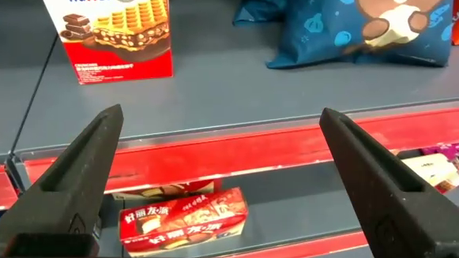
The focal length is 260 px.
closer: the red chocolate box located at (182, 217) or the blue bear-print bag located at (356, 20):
the blue bear-print bag
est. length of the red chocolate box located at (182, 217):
0.24 m
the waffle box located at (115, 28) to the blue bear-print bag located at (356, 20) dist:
0.22 m
